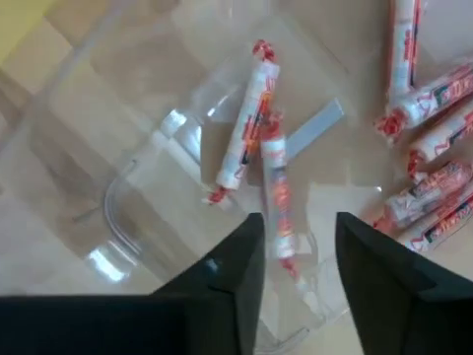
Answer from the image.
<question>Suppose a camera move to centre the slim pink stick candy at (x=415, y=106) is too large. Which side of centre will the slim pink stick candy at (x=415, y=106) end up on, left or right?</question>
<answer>left</answer>
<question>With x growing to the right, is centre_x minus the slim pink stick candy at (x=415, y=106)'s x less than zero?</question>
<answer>yes</answer>
